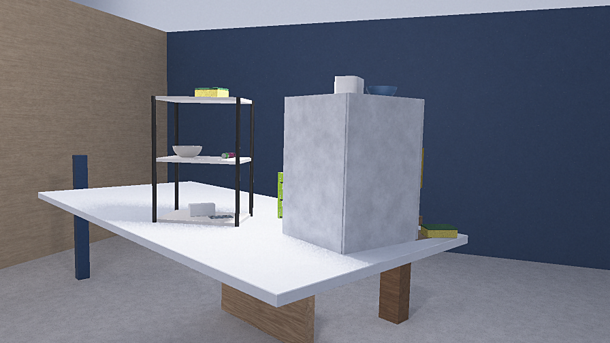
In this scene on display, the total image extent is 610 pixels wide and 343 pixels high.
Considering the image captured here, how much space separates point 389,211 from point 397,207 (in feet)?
0.12

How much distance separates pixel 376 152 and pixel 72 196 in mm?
1589

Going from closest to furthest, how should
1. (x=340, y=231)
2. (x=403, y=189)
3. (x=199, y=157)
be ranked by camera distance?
(x=340, y=231) < (x=403, y=189) < (x=199, y=157)

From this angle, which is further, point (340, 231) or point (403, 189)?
point (403, 189)

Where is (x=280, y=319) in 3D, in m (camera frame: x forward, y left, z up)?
(2.756, 0.151, -0.900)

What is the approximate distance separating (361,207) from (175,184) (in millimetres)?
858

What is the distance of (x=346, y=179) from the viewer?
1.26 metres

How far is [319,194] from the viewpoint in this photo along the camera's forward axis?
4.425ft

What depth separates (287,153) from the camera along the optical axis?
1.47 metres

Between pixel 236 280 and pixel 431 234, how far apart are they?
0.72 m

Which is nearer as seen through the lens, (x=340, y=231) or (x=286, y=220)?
(x=340, y=231)

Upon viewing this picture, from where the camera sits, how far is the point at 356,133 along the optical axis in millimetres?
1263

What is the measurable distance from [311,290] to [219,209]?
0.96m

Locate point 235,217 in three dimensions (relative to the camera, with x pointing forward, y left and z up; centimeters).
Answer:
(159.5, 24.3, -16.2)

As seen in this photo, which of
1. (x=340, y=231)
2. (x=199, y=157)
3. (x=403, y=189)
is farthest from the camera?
(x=199, y=157)

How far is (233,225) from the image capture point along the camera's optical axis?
5.269 ft

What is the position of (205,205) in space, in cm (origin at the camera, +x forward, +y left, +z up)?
(171.7, 37.8, -12.8)

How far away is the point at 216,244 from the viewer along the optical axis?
135.4 cm

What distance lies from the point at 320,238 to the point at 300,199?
5.87 inches

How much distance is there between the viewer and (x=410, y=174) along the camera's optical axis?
1.42m

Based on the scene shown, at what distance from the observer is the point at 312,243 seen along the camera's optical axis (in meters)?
1.38

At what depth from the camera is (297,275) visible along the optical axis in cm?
109.1
